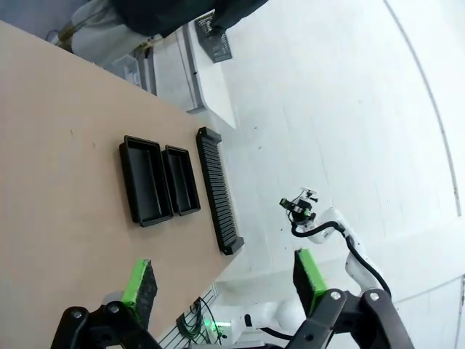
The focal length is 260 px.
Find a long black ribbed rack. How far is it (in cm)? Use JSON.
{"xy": [229, 243], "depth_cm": 95.8}
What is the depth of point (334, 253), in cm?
188.7
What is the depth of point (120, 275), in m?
0.423
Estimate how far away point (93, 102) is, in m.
0.453
